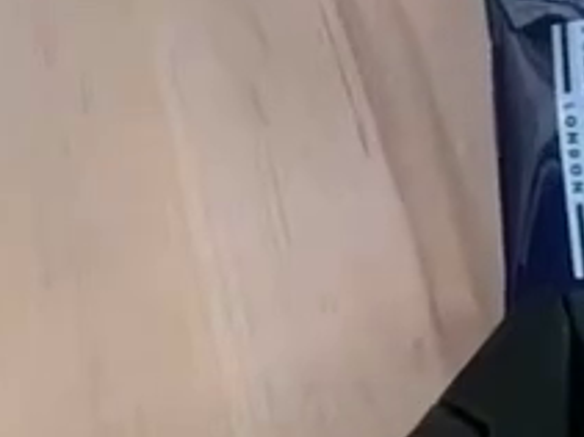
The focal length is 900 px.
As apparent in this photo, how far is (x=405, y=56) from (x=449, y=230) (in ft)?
0.092

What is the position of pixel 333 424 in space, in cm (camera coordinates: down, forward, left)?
(2.8, 12.5, -0.6)

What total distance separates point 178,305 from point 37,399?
0.029 meters

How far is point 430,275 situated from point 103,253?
0.058m

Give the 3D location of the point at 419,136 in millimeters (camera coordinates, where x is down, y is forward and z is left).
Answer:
(-12, 127, -19)

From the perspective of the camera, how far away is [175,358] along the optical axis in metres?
0.141

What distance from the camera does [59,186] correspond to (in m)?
0.162

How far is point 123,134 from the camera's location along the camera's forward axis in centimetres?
15.7

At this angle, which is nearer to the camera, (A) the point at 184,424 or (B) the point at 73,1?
(A) the point at 184,424

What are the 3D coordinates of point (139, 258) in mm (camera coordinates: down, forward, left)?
(6, 149, 23)

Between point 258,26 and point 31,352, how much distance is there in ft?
0.210

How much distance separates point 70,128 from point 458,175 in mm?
74

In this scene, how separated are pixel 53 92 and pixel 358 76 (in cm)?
6.1

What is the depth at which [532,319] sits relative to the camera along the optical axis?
0.301 ft

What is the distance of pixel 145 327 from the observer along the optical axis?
145mm

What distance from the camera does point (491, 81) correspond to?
123 millimetres

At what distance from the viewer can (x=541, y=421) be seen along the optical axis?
6.9 cm

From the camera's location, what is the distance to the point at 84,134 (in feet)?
0.532

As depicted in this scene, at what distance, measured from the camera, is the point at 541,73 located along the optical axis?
0.381 ft

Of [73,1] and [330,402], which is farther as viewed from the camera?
[73,1]
